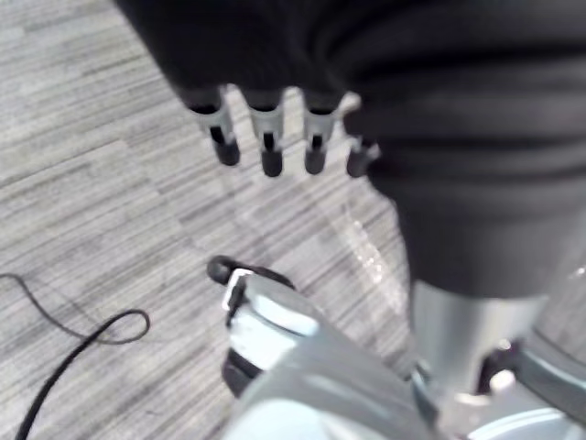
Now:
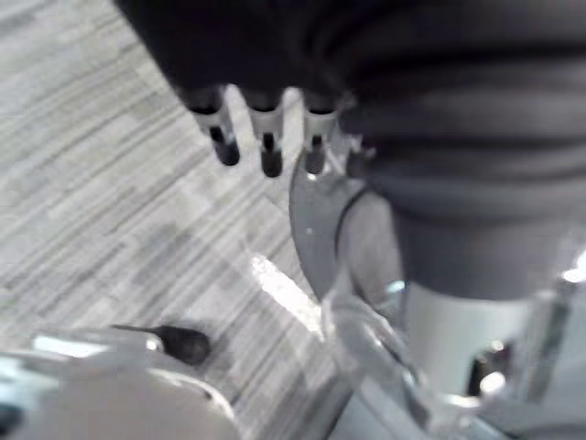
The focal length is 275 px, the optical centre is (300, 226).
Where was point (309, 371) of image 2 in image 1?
[382, 337]
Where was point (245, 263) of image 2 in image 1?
[342, 226]
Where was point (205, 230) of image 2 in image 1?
[315, 188]
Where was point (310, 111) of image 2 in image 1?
on the gripper
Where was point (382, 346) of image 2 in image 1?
hidden
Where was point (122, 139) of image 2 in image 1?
hidden
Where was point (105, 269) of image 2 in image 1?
[236, 198]
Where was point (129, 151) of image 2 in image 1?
hidden
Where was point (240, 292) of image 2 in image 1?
[335, 249]
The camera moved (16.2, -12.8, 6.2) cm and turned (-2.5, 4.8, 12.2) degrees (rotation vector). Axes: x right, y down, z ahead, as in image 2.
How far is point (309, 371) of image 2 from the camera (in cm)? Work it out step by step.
Same point in image 1: (382, 337)
Lens distortion: small
With the camera's turn undone = (382, 337) rotated by (2.5, -4.8, -12.2) degrees = (376, 304)
Disparity in x = 376 - 309 = 67 px
Pixels from centre = 376 - 300 = 76 px
Depth = (focal length · move right - pixels from centre · move ahead) / disparity = (275 · 16.2 - 76 · 6.2) / 67 = (4455 - 471.2) / 67 = 3983.8 / 67 = 59.5 cm
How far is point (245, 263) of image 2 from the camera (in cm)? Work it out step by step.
Same point in image 1: (342, 226)
Lens distortion: small
With the camera's turn undone = (342, 226) rotated by (2.5, -4.8, -12.2) degrees = (317, 208)
Disparity in x = 317 - 245 = 72 px
Pixels from centre = 317 - 300 = 17 px
Depth = (focal length · move right - pixels from centre · move ahead) / disparity = (275 · 16.2 - 17 · 6.2) / 72 = (4455 - 105.4) / 72 = 4349.6 / 72 = 60.4 cm
